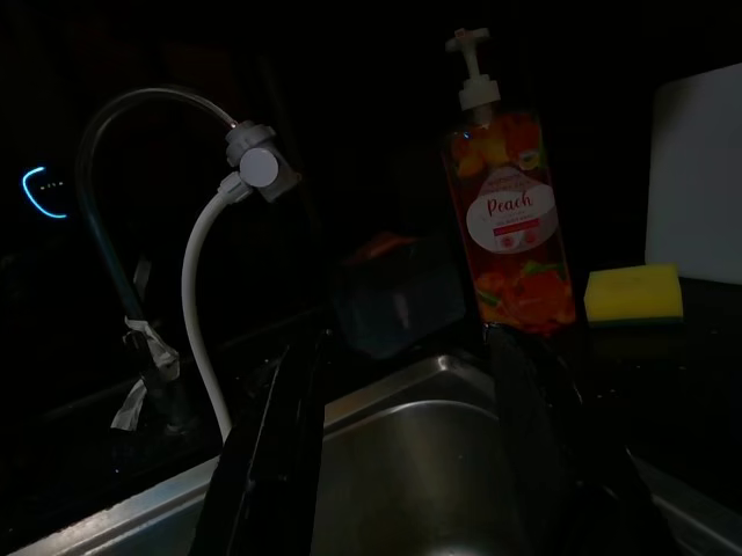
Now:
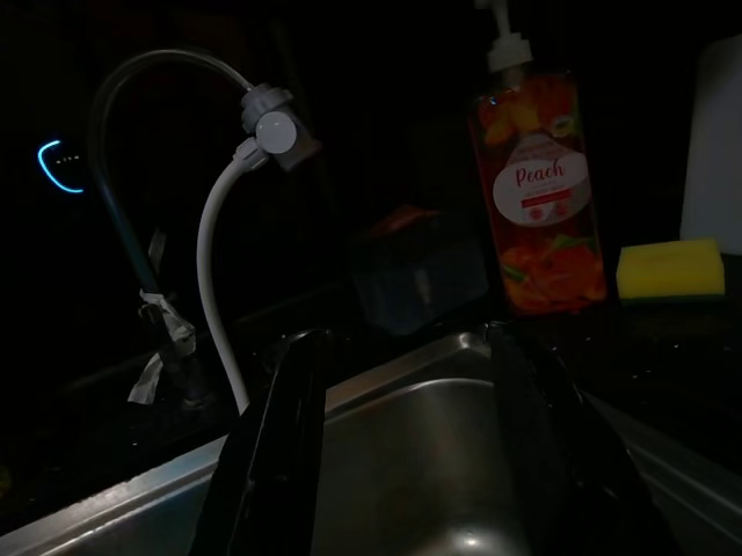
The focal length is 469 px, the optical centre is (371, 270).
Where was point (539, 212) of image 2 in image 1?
[510, 240]
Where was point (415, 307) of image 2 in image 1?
[395, 331]
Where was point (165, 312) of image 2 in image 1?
[149, 338]
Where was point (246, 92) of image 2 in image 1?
[230, 128]
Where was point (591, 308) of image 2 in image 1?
[562, 331]
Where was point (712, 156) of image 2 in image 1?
[670, 187]
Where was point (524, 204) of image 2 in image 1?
[496, 232]
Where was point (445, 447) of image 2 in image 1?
[425, 468]
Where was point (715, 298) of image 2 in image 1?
[674, 320]
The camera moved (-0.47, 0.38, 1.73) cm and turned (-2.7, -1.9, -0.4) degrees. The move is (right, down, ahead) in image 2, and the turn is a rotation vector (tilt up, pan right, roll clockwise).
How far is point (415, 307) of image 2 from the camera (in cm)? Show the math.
In image 1: (395, 331)
Lens distortion: small
Corrected for the turn = (395, 331) rotated by (2.7, 1.9, 0.4) degrees = (410, 309)
Parallax in x = 410 - 415 = -5 px, too small to triangulate
Estimated depth ~ 50.4 cm
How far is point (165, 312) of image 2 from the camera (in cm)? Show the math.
In image 1: (149, 338)
Lens distortion: small
Corrected for the turn = (149, 338) rotated by (2.7, 1.9, 0.4) degrees = (169, 313)
Parallax in x = 169 - 165 = 4 px, too small to triangulate
Estimated depth ~ 42.2 cm
